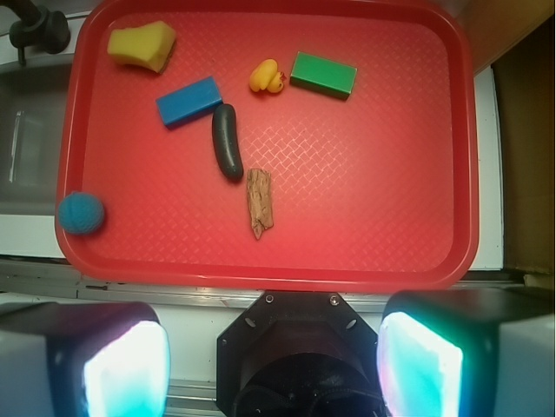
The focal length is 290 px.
Query: What's the camera's distance to point column 365, row 124?
Result: 300 mm
Query: Estimate the distance from the camera to the pickle at column 227, row 142.
Result: 279 mm
Query: Point column 466, row 88 closer than 400 mm to the lens? Reply YES or NO.
Result: YES
